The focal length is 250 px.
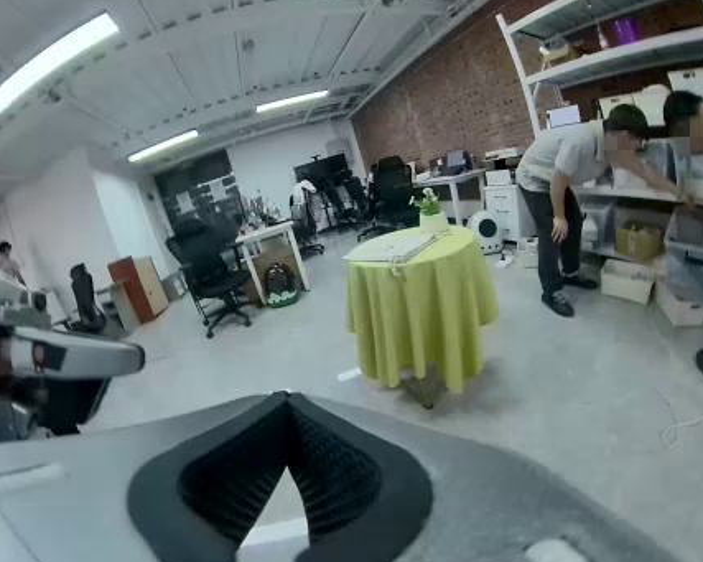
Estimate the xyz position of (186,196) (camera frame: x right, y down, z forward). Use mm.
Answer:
(-3249, -1726, 4118)

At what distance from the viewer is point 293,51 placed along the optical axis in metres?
2.48

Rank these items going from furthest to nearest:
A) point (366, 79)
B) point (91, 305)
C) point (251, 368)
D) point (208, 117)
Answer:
point (366, 79) > point (208, 117) > point (91, 305) > point (251, 368)

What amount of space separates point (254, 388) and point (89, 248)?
3.40 metres

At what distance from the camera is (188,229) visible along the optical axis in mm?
2064

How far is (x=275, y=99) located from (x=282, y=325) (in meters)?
3.48

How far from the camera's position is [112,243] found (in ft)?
7.98

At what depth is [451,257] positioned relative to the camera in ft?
2.64

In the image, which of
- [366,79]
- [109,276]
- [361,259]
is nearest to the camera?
[361,259]

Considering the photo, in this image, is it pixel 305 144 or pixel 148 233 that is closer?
pixel 148 233

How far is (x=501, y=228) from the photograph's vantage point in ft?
8.26

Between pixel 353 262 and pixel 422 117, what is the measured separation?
3.73 m

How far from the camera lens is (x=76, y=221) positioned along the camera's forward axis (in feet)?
6.87

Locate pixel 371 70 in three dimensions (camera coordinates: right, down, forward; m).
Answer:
(0.552, -3.758, 3.753)

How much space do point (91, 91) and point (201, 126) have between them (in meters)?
2.38

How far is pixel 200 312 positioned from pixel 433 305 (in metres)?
2.61

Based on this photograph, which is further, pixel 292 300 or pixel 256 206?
pixel 256 206

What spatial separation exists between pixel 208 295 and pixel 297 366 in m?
1.06

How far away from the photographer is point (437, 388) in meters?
1.07

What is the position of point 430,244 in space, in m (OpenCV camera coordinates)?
(0.290, -0.129, 0.917)

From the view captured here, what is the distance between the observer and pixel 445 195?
12.590ft

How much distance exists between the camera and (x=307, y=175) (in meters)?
4.90
